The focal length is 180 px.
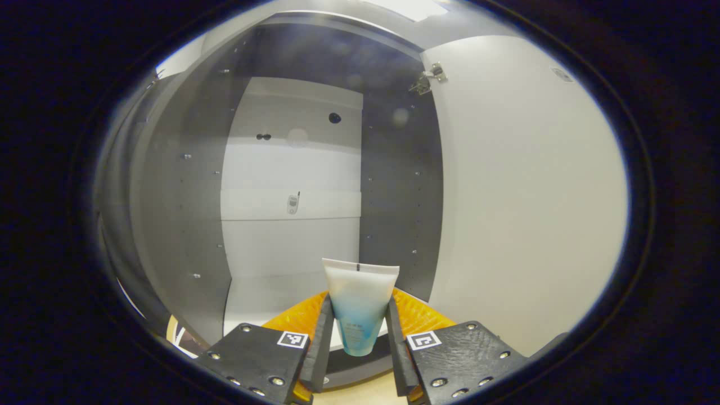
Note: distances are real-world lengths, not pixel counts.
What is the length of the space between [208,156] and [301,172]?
25.9 cm

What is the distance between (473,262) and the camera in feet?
0.71

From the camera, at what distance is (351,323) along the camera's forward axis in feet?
0.36

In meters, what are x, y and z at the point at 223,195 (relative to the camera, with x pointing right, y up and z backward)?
(-0.324, 0.027, -0.341)

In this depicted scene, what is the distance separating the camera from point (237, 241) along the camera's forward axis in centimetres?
35.9

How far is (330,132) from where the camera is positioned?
0.49 m

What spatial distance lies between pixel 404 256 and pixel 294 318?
12.59 inches

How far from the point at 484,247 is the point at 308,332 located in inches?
9.80

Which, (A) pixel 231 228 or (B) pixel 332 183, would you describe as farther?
(B) pixel 332 183

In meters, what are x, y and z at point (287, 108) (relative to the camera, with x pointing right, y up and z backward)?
(-0.208, 0.322, -0.424)

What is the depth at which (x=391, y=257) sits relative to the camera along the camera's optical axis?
0.41 metres

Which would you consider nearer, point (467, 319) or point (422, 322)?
point (422, 322)

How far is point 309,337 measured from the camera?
6.6cm

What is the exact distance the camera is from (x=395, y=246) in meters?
0.40

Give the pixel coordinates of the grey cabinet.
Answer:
[185,225]

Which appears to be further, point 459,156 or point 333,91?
point 333,91

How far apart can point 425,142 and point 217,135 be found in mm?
407

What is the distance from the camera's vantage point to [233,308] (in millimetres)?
226
